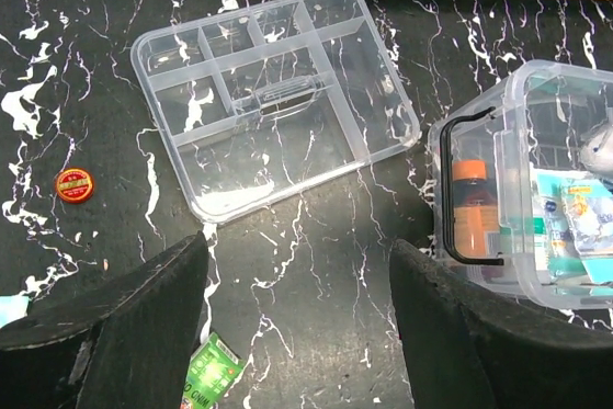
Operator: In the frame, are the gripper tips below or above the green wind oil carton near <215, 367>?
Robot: In the frame, the gripper tips are above the green wind oil carton near <215, 367>.
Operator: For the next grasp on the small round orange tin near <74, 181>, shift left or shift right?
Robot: I'm going with left.
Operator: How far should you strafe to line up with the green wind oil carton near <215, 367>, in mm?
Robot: It comes to 59 mm to the left.
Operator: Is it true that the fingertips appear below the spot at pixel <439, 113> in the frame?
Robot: Yes.
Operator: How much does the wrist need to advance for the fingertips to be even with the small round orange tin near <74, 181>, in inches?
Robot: 4.9 in in the pointing direction.
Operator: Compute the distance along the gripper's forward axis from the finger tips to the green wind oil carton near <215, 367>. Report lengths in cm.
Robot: Something like 1.9 cm.
